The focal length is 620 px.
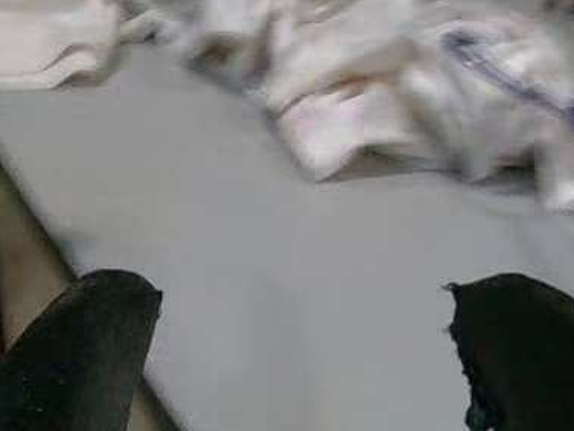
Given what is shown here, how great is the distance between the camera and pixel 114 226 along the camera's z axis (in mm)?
257

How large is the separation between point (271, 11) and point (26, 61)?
15.7 centimetres

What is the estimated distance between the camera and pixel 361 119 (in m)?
0.324

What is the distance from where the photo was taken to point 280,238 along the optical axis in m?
0.267

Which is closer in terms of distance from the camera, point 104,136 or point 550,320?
point 550,320

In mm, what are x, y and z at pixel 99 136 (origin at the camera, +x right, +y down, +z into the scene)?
(-100, -42, 327)

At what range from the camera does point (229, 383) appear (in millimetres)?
192

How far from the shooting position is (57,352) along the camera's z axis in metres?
0.073

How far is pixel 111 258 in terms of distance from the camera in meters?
0.238

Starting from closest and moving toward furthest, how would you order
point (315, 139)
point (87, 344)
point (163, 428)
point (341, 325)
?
point (87, 344) → point (163, 428) → point (341, 325) → point (315, 139)

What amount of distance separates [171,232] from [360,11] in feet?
0.773

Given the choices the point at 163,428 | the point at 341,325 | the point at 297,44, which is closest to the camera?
the point at 163,428

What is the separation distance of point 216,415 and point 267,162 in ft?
0.561

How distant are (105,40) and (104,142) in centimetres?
12.6

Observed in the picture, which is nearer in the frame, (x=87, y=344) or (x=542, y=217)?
(x=87, y=344)

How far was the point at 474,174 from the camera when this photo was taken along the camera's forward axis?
1.094 ft

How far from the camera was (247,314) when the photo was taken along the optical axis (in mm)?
221

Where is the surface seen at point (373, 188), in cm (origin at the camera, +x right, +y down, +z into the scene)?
(4.4, -1.4, 32.0)

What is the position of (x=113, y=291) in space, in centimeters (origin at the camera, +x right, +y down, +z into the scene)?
(-2.7, 1.2, 9.3)

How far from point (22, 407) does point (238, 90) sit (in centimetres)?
36.5

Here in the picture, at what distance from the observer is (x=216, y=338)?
0.683ft

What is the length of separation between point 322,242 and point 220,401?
0.331 ft

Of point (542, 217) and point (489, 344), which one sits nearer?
point (489, 344)
